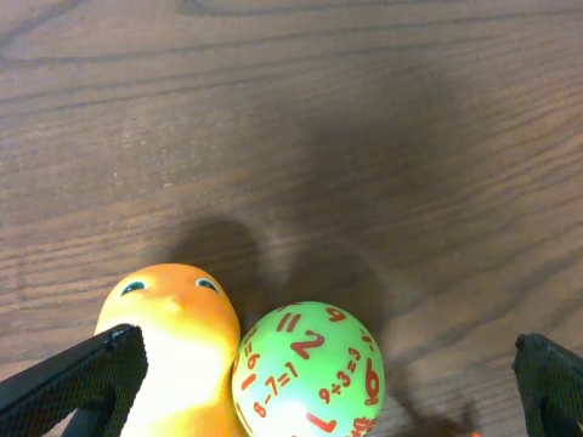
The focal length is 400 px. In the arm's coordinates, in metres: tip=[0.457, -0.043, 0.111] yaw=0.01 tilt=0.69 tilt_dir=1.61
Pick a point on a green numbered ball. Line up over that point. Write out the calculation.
Green numbered ball: at (307, 364)
Where the gripper would land: (330, 347)
Offset right in the picture ≈ -0.008 m
Offset up in the picture ≈ -0.007 m
Picture right, in the arm's axes = (cos(yaw), sin(yaw)) = (cos(0.01), sin(0.01)) = (1.000, 0.010)
Picture up, in the arm's axes = (-sin(yaw), cos(yaw)) = (-0.010, 1.000)
Move = offset right · picture right + offset up · picture up = -0.008 · (1.000, 0.010) + (-0.007) · (-0.010, 1.000) = (-0.008, -0.007) m
Target = tip + move = (0.457, -0.043) + (-0.008, -0.007) = (0.449, -0.050) m
Distance to move = √((-0.008)² + (-0.007)²) = 0.011 m
Lined up already (within 0.02 m)? 0.011 < 0.02, so yes
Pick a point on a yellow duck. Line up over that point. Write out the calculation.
Yellow duck: at (169, 299)
Where the gripper would land: (330, 347)
Offset right in the picture ≈ -0.064 m
Offset up in the picture ≈ 0.018 m
Picture right, in the arm's axes = (cos(yaw), sin(yaw)) = (cos(0.01), sin(0.01)) = (1.000, 0.010)
Picture up, in the arm's axes = (-sin(yaw), cos(yaw)) = (-0.010, 1.000)
Move = offset right · picture right + offset up · picture up = -0.064 · (1.000, 0.010) + 0.018 · (-0.010, 1.000) = (-0.064, 0.017) m
Target = tip + move = (0.457, -0.043) + (-0.064, 0.017) = (0.393, -0.026) m
Distance to move = √((-0.064)² + 0.017²) = 0.066 m
Lined up already (within 0.02 m)? 0.066 ≥ 0.02, so no
